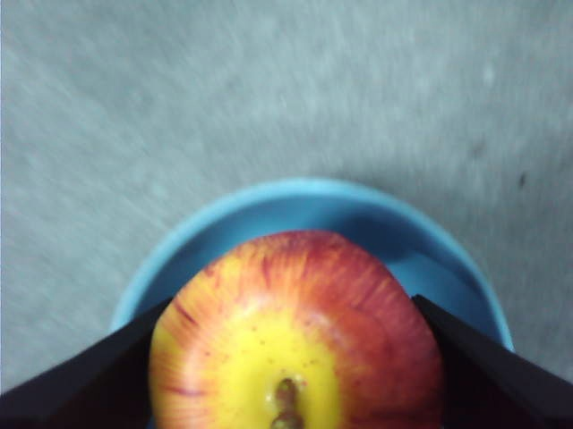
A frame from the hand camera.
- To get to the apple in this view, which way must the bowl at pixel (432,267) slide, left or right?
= left
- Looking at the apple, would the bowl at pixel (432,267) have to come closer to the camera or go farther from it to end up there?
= closer
